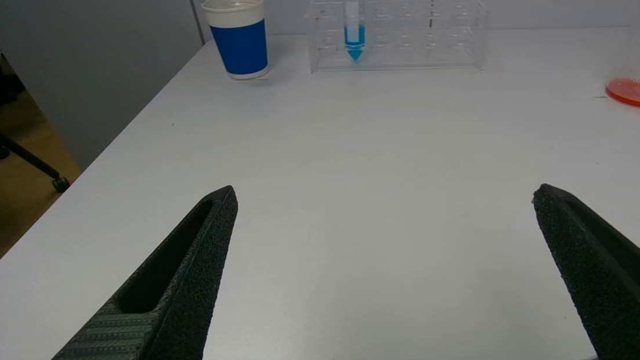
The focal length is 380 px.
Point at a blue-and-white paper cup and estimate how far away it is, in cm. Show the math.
Pixel: (249, 44)
Opposite edges: (215, 40), (265, 36)
Size in the image = sqrt((265 - 215)**2 + (40 - 36)**2) = 50 px
Real size ~ 6.7 cm
Depth = focal length * real size / size in the image = 380 * 6.7 / 50 = 50.9 cm
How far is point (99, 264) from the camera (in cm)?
28.5
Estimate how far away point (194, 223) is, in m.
0.10
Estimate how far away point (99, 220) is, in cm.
32.2
